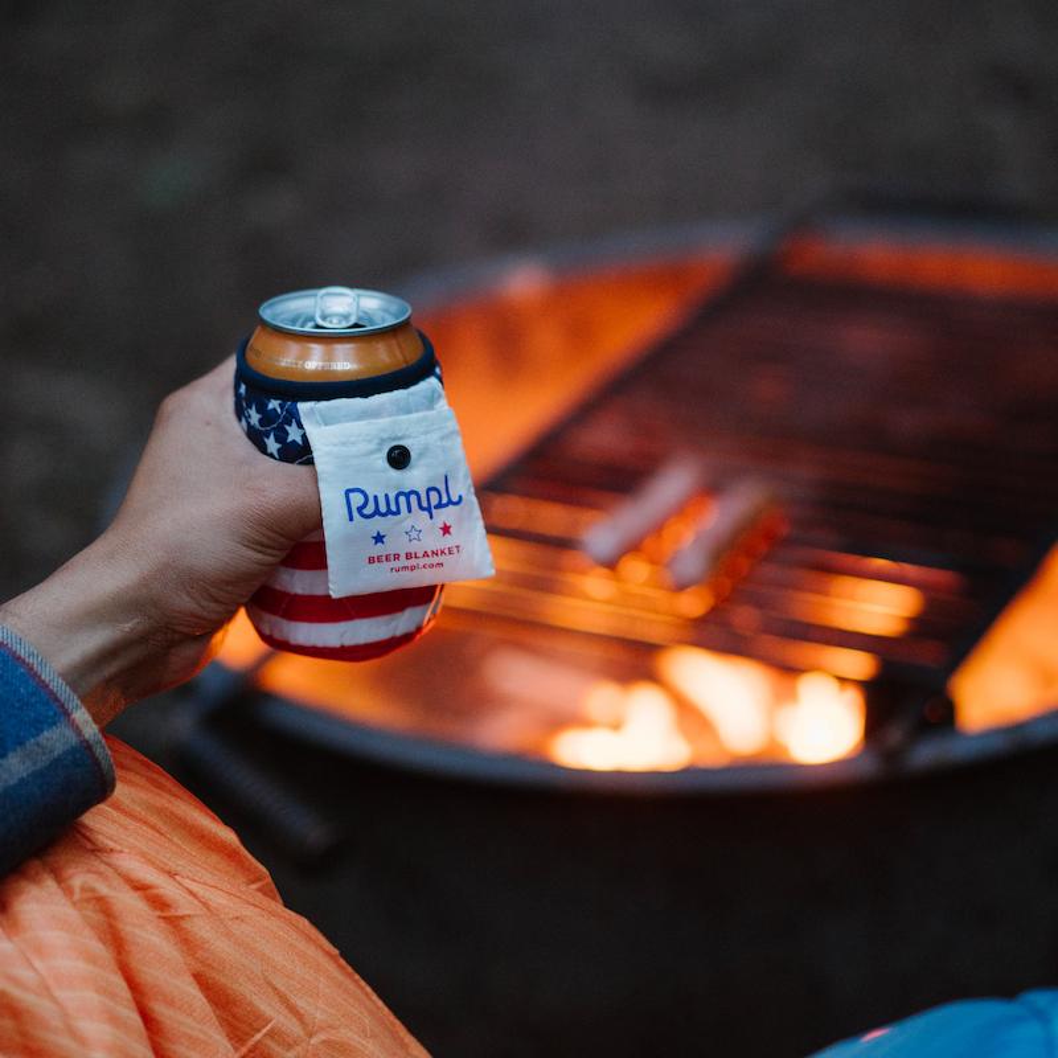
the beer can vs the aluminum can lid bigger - The beer can
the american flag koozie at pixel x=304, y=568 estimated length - 112 mm
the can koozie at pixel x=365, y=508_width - 78 mm
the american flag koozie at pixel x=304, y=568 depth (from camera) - 731 mm
